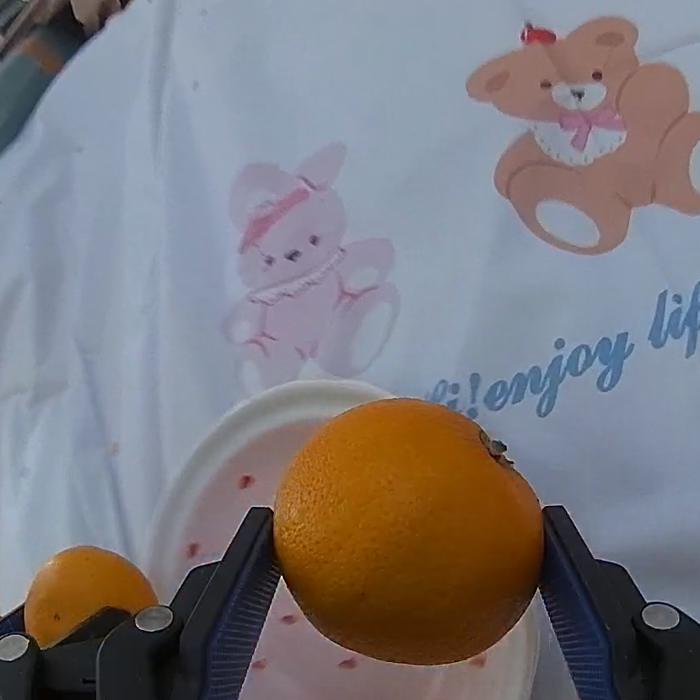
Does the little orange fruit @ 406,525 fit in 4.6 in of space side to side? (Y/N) Y
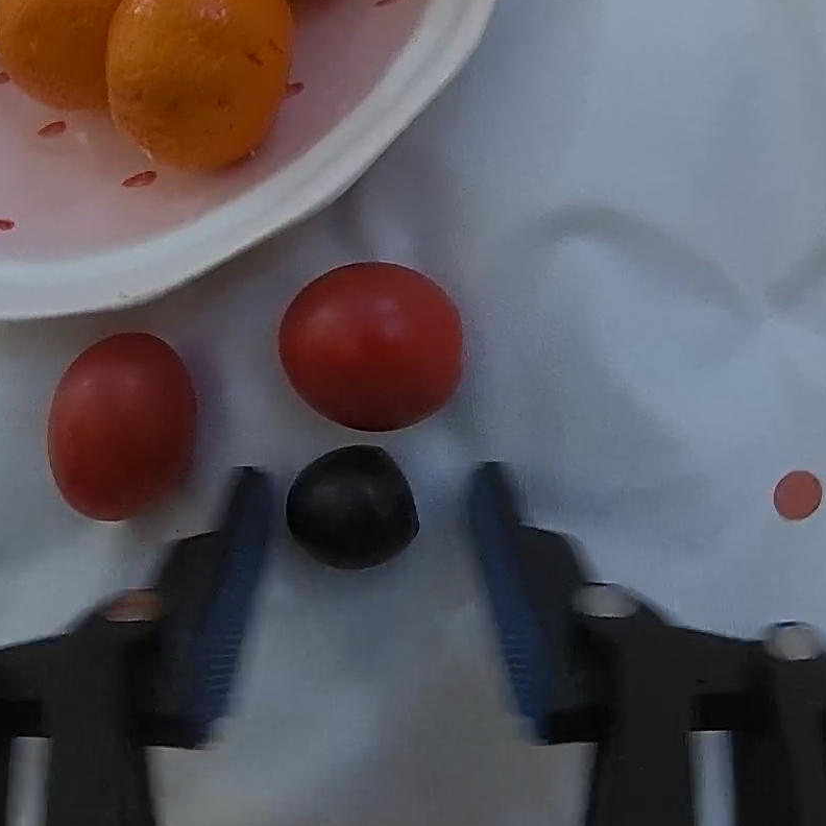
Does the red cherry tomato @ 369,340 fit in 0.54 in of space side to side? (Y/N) N
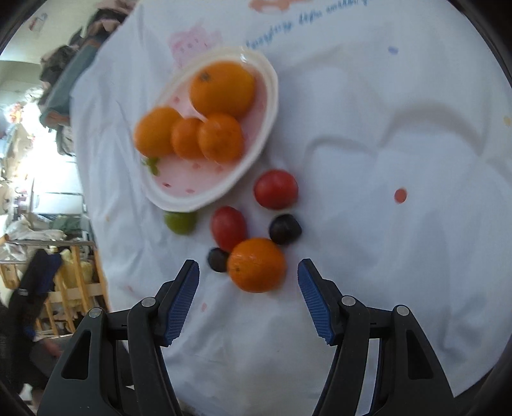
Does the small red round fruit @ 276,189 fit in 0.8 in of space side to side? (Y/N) N
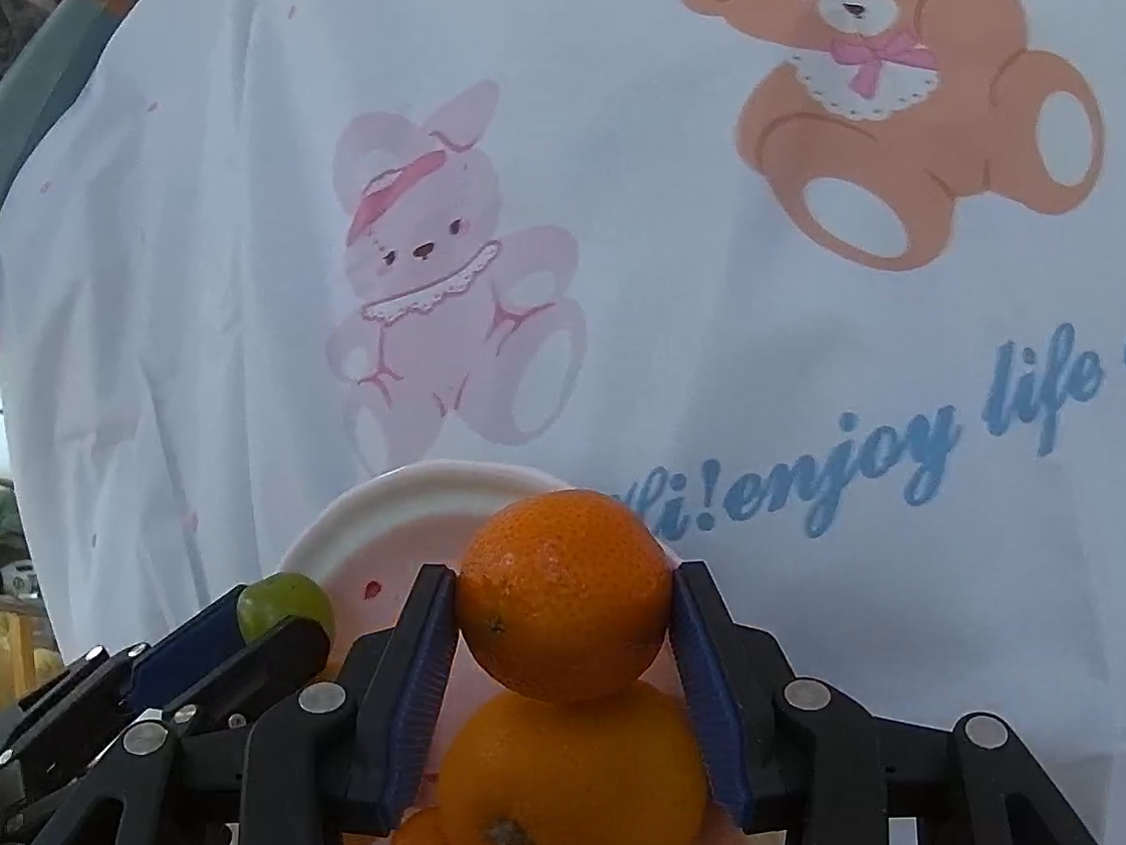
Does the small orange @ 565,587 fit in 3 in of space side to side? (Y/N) Y
